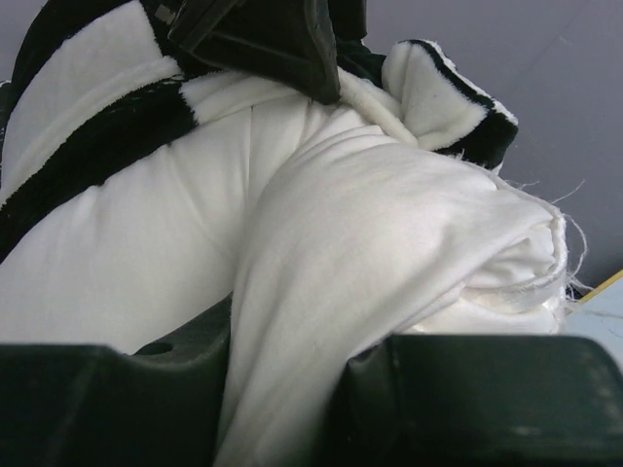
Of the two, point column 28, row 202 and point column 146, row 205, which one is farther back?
Point column 28, row 202.
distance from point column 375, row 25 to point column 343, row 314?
31 inches.
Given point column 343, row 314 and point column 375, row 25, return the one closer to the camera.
Point column 343, row 314.
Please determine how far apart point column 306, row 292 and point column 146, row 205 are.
4 inches.
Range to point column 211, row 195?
7 inches.
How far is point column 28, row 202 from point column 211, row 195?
4 inches.
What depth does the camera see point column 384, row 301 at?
3 inches.
